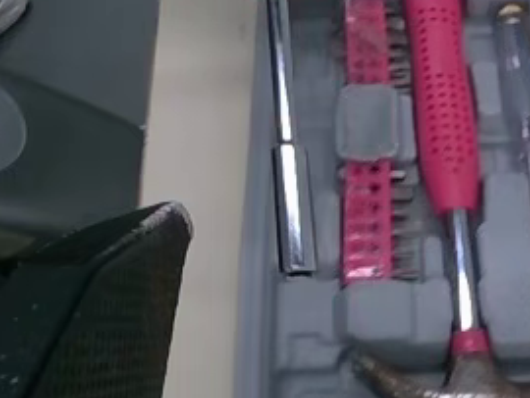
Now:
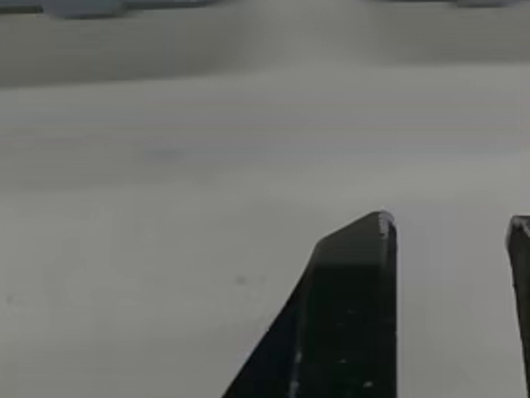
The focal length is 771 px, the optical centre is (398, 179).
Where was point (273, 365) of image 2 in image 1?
on the gripper
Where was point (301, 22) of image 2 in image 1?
out of view
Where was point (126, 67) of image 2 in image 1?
out of view
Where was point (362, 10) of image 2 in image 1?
out of view
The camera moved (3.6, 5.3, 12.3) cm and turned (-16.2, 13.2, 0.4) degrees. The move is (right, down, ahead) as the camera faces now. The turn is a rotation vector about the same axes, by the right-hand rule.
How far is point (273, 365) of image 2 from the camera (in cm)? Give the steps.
Same point in image 1: it moves with the camera, so can't triangulate
Estimated depth ≈ 6.9 cm
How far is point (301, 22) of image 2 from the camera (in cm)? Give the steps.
Same point in image 1: out of view, so can't triangulate
Estimated depth ≈ 14.4 cm
